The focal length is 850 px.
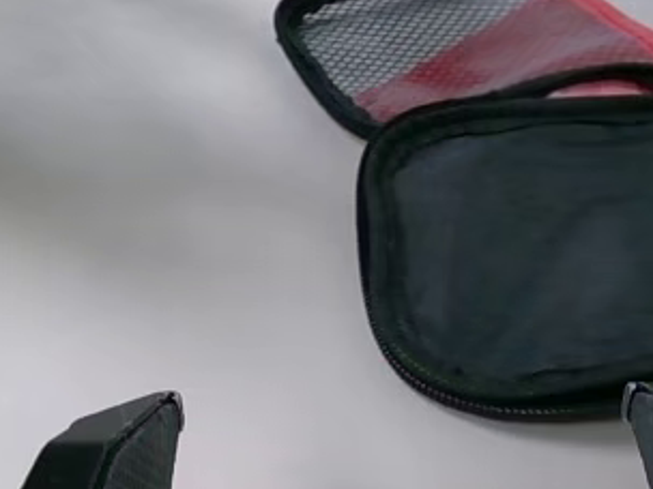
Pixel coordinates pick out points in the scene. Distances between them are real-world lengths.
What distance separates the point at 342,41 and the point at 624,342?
182 millimetres

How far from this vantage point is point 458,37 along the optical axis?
0.334 meters

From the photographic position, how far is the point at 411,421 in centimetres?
19.2

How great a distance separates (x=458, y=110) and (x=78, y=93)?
0.141 meters

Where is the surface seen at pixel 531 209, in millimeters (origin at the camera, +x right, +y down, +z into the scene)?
(57, -9, 241)

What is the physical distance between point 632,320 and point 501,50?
0.490ft

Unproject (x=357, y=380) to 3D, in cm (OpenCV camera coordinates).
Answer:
(0.7, 3.3, 20.3)

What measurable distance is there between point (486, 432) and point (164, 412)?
0.366ft

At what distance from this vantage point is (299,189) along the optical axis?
266 mm

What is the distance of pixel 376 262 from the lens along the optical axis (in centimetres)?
22.6

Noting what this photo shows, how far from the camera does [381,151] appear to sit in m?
0.260

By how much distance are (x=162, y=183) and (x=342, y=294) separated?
3.09 inches

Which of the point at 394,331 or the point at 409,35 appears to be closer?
the point at 394,331

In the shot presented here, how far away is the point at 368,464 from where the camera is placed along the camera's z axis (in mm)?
183

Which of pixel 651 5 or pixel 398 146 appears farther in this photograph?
pixel 651 5

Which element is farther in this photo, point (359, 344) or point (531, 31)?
point (531, 31)

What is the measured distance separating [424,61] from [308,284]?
0.127 meters

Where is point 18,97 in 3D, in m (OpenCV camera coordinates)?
(-0.114, -0.054, 0.319)

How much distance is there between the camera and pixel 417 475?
0.591 ft

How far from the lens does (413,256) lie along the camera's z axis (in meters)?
0.230

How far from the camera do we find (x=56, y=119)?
1.000 feet
